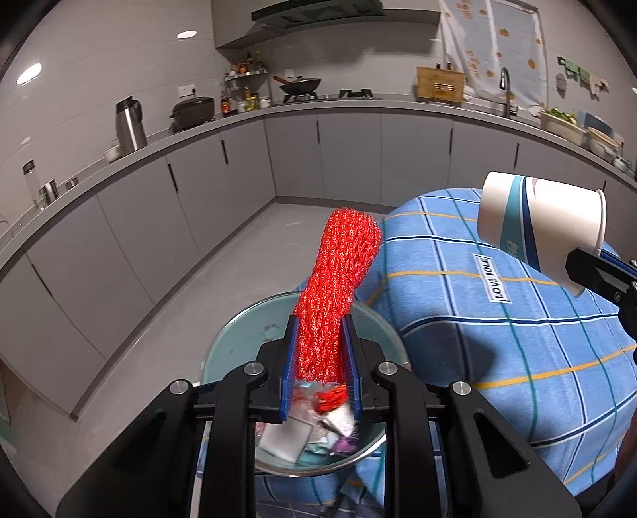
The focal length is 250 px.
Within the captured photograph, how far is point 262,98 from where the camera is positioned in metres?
1.583

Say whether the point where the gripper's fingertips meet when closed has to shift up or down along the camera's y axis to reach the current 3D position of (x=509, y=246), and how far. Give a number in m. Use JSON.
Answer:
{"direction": "up", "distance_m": 0.045}

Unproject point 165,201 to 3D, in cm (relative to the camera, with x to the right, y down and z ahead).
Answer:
(-73.4, -28.7, 98.7)

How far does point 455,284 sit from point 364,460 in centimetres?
23.2

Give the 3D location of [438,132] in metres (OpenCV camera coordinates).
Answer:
(0.687, -0.741, 1.152)

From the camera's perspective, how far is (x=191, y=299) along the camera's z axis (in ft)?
3.831

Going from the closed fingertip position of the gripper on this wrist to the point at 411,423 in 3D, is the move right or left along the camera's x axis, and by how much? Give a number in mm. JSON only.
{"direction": "right", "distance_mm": 26}

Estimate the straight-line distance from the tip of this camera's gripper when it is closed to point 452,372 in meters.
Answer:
0.150

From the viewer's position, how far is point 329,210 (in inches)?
69.47

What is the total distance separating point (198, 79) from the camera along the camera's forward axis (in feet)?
4.558

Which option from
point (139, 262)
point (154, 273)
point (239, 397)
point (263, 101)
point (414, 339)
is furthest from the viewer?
point (263, 101)

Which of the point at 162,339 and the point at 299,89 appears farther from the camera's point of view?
the point at 299,89

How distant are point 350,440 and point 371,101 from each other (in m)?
1.505

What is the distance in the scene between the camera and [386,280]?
0.311m

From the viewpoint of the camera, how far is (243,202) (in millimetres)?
1557

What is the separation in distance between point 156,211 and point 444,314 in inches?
46.41

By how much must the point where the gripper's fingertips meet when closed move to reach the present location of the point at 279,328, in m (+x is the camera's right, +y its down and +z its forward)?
(-0.056, 0.060, 0.209)

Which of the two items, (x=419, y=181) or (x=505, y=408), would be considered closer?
(x=505, y=408)

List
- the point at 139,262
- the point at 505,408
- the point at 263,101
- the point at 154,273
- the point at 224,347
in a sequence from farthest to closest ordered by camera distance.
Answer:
1. the point at 263,101
2. the point at 154,273
3. the point at 139,262
4. the point at 224,347
5. the point at 505,408

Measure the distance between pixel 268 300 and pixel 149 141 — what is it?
1.628 meters

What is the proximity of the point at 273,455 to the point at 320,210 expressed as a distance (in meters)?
1.672

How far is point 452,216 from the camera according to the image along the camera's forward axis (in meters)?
0.403

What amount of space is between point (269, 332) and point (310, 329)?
0.239 m

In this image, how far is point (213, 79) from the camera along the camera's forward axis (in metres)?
1.527

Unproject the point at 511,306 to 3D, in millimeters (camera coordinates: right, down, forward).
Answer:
(244, 56, 237)

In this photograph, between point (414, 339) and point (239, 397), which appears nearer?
point (239, 397)

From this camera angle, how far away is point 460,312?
0.239 m
